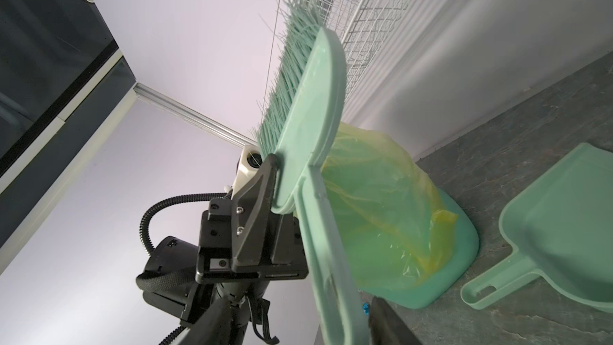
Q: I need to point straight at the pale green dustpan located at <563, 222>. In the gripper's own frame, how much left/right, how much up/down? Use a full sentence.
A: The in-plane displacement from the gripper axis to the pale green dustpan located at <563, 222> amounts to 29.8 cm to the right and 7.1 cm down.
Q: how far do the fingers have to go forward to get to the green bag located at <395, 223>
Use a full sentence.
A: The remaining forward travel before the fingers are even with the green bag is 16.8 cm.
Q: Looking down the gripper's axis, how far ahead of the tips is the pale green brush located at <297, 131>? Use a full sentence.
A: To be level with the pale green brush located at <297, 131>, the gripper must still advance 8.1 cm.
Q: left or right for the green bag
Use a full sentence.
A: With respect to the fingers, the green bag is located on the right.
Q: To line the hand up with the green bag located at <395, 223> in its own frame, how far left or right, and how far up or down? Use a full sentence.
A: The sideways and vertical offset from the gripper's axis to the green bag located at <395, 223> is 12.1 cm to the right and 8.7 cm down.
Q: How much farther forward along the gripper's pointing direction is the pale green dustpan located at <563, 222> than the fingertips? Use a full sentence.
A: In the pointing direction, the distance still to close between the jaws and the pale green dustpan located at <563, 222> is 14.6 cm.
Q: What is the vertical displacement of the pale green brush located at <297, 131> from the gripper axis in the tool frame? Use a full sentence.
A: The end-effector-frame vertical offset from the gripper line to the pale green brush located at <297, 131> comes out to 4.6 cm up.
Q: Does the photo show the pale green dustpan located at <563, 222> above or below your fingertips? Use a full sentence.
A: In the photo, the pale green dustpan located at <563, 222> is above the fingertips.
